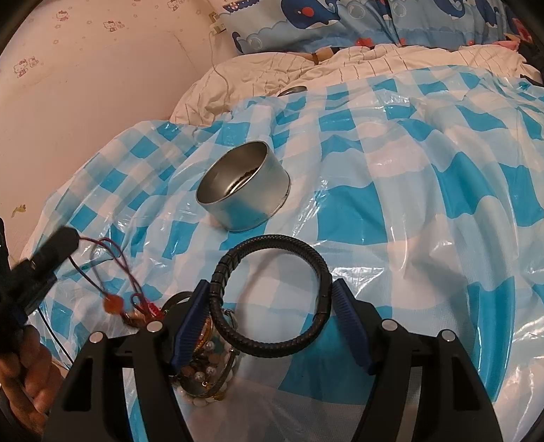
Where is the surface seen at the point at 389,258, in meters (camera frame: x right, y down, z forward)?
(0.080, 0.025, 0.130)

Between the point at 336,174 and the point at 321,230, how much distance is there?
0.192ft

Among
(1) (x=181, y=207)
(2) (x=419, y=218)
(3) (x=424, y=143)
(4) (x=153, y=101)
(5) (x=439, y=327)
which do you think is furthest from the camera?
(4) (x=153, y=101)

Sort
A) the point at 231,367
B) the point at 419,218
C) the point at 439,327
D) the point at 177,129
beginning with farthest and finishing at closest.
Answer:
1. the point at 177,129
2. the point at 419,218
3. the point at 231,367
4. the point at 439,327

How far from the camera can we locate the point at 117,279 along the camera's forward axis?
0.27 meters

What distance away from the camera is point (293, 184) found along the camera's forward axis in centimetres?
24.0

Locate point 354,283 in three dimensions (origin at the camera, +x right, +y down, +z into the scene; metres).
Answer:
(0.054, 0.040, 0.129)

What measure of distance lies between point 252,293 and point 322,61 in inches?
37.79

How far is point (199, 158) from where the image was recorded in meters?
0.35

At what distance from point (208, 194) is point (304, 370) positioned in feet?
0.71

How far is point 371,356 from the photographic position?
0.198 ft

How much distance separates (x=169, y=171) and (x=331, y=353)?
51.7 cm

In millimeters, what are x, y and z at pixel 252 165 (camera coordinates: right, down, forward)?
(-25, -72, 272)

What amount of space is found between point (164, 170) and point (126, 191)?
120 mm

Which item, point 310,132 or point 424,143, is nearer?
point 424,143

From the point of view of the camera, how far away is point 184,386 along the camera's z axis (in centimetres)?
10.3

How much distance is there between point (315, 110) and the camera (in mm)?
410

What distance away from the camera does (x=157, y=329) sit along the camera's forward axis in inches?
2.75

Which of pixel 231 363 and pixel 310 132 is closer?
pixel 231 363

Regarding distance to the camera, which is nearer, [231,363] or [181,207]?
[231,363]

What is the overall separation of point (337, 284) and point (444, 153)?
0.502ft

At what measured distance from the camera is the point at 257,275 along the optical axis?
171 mm

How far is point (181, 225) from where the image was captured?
0.942 ft
